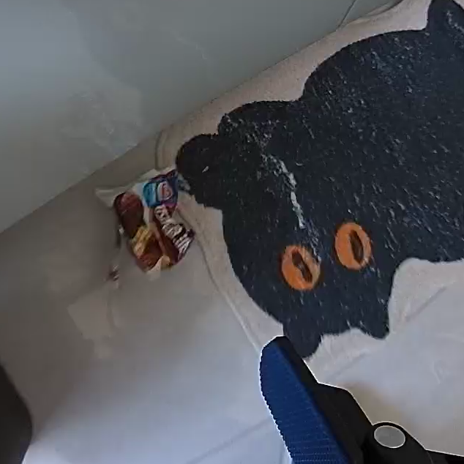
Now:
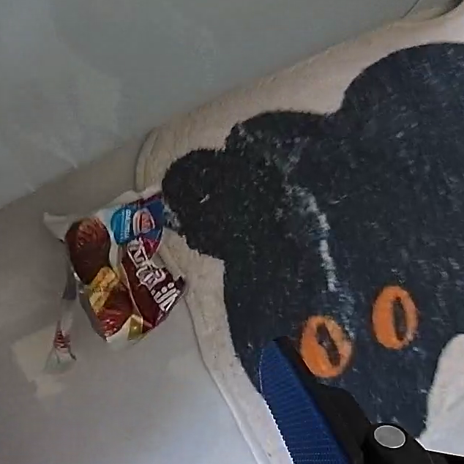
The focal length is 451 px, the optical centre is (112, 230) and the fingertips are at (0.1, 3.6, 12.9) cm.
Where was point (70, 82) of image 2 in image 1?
[102, 94]
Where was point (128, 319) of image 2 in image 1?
[159, 259]
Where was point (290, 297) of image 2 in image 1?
[271, 233]
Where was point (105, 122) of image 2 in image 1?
[131, 120]
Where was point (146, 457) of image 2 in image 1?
[178, 356]
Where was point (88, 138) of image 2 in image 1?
[119, 132]
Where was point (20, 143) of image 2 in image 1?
[71, 138]
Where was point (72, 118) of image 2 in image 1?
[106, 120]
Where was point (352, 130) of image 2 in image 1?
[312, 111]
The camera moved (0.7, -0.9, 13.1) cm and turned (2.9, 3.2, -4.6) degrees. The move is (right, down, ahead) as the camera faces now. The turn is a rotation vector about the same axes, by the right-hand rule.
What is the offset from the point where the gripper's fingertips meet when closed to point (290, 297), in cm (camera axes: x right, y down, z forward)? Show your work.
Match in image 1: (271, 233)
Lens distortion: significant, but it mostly cancels in the depth
Corrected for the turn = (271, 233) rotated by (-2.9, -3.2, 4.6) degrees = (242, 267)
Parallax in x = 242 - 290 = -48 px
Pixels from centre = 242 - 112 = 130 px
Depth = (focal length * move right - pixels from centre * move ahead) / parallax = (451 * 0.7 - 130 * 13.1) / (-48) = (315.7 - 1703) / (-48) = -1387.3 / (-48) = 28.9 cm
Right of the camera ≈ 12.1 cm
Down from the camera ≈ 4.6 cm
Offset = (right, down, depth) - fingertips = (12.1, 4.6, 28.9) - (0.1, 3.6, 12.9) = (12.0, 1.0, 16.0) cm
Would closing now pinch that exact spot? no
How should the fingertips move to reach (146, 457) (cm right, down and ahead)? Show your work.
Match in image 1: (178, 356)
Lens distortion: too large to triangulate
Estimated depth ≈ 26.9 cm
Right of the camera ≈ 2.2 cm
Down from the camera ≈ 14.9 cm
Offset = (right, down, depth) - fingertips = (2.2, 14.9, 26.9) - (0.1, 3.6, 12.9) = (2.1, 11.3, 14.0) cm
Would closing now pinch that exact spot? no
